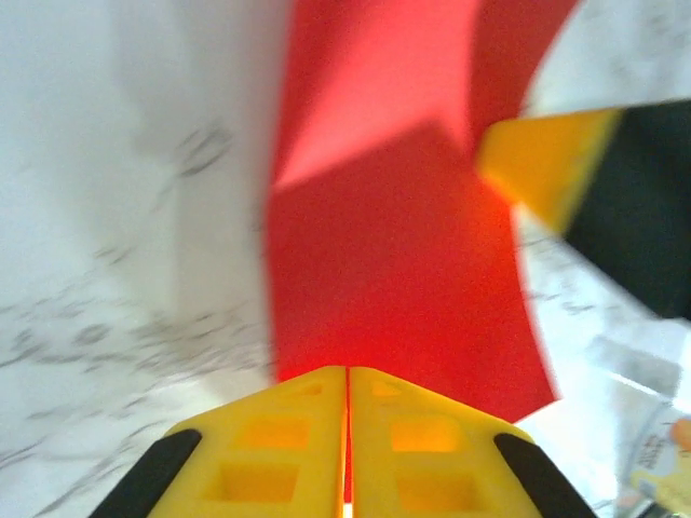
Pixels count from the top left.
* **camera-nearest of the surface at x=619, y=461 and the surface at x=564, y=221:** the surface at x=564, y=221
* **depth at the surface at x=207, y=85:** 3.4 inches
* **direct distance the surface at x=619, y=461–the surface at x=567, y=368:** 6.1 inches
* **distance from camera to the surface at x=667, y=298:** 4.6 inches
